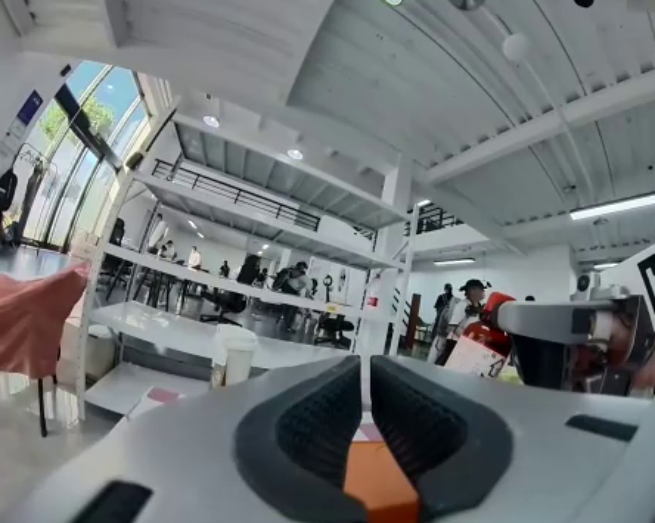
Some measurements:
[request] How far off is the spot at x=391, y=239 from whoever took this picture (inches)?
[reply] Approx. 85.6 inches.
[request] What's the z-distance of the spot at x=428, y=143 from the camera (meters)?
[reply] Approx. 2.095 meters.
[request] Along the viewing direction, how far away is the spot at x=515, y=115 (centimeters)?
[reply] Approx. 131.7 centimeters.
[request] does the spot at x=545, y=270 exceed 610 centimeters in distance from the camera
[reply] No.
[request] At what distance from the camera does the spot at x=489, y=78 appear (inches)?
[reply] Approx. 44.5 inches.
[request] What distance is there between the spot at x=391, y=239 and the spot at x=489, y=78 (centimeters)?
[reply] Approx. 169.8 centimeters.
